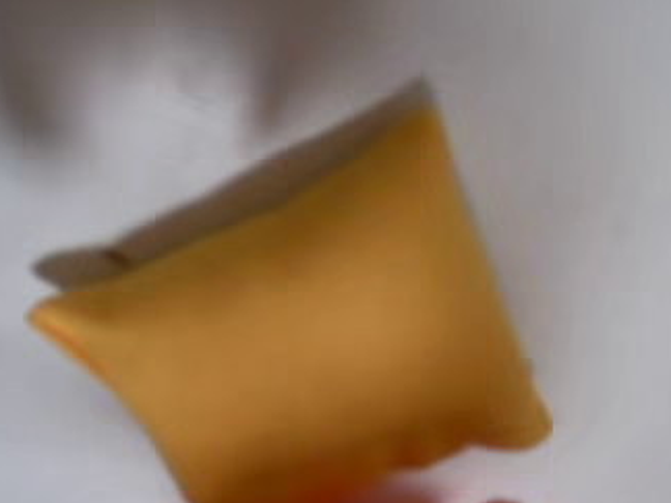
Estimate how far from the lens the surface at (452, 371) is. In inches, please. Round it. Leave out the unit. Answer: 5
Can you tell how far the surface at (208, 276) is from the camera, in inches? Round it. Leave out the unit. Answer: 4
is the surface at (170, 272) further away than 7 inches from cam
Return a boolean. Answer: False
